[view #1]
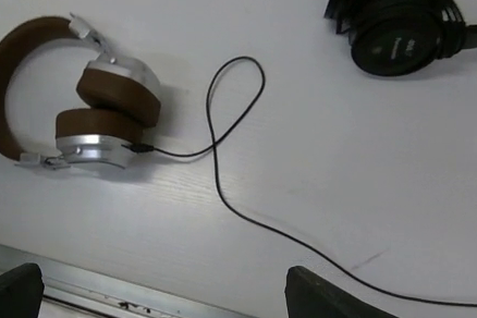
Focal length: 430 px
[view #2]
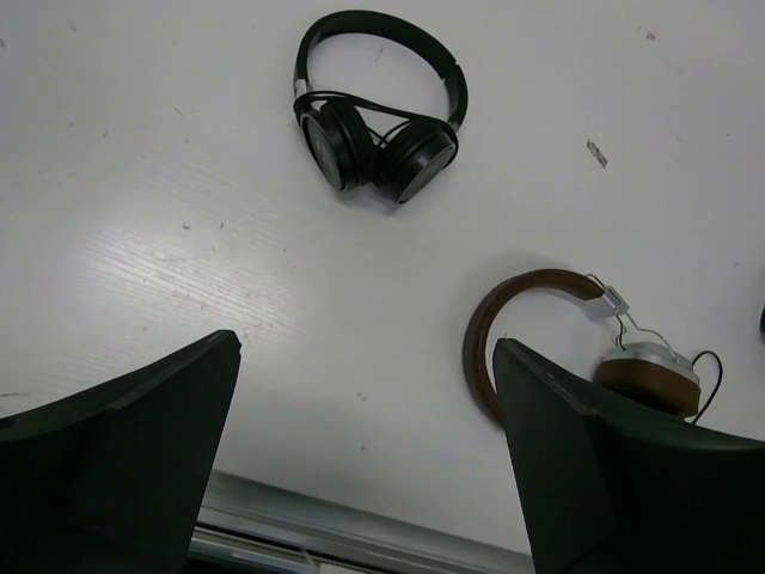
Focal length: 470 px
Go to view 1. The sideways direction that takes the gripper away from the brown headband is right.
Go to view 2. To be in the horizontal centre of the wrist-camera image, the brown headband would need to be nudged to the left.
